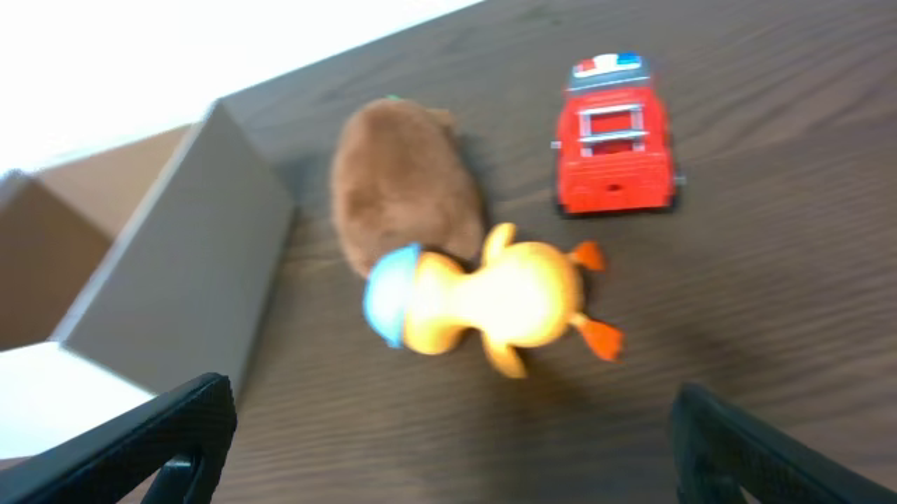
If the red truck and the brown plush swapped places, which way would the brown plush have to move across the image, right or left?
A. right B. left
A
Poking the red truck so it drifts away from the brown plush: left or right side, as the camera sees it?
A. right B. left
B
